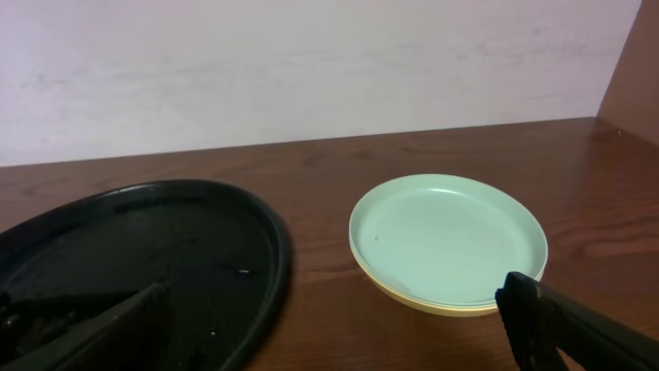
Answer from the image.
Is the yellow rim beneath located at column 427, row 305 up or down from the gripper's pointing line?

The gripper should go down.

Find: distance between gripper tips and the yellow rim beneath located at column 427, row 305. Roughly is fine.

Close to 20 centimeters.

